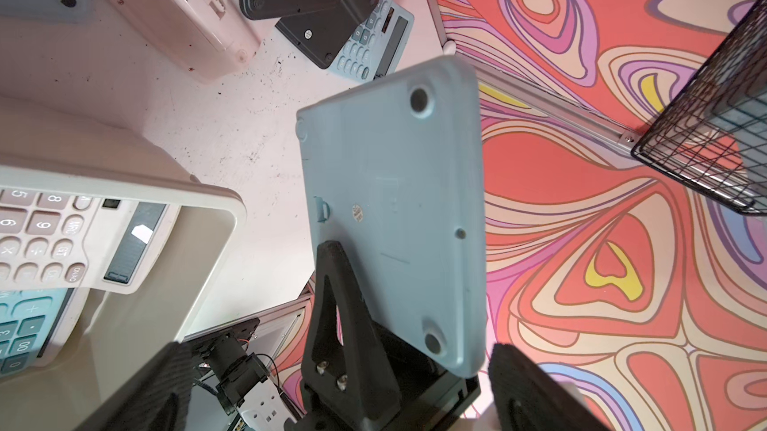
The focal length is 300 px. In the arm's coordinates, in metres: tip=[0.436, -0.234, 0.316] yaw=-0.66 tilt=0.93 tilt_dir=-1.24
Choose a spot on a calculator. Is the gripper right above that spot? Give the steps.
Calculator: at (370, 53)
Spot straight below the gripper: (51, 38)
Error right in the image ≈ 0.331 m
Error up in the image ≈ -0.136 m
Image right, in the arm's axes = (cos(yaw), sin(yaw)) = (cos(-0.66), sin(-0.66)) = (0.790, -0.613)
Image up, in the arm's axes = (-sin(yaw), cos(yaw)) = (0.613, 0.790)
Move = error right * image right + error up * image up = 0.331 * (0.790, -0.613) + (-0.136) * (0.613, 0.790) = (0.178, -0.310) m
New position = tip + move = (0.436, -0.234) + (0.178, -0.310) = (0.614, -0.544) m
Length of the move = sqrt(0.178^2 + (-0.310)^2) = 0.357 m
Lined up (within 0.02 m)? 0.357 >= 0.02, so no
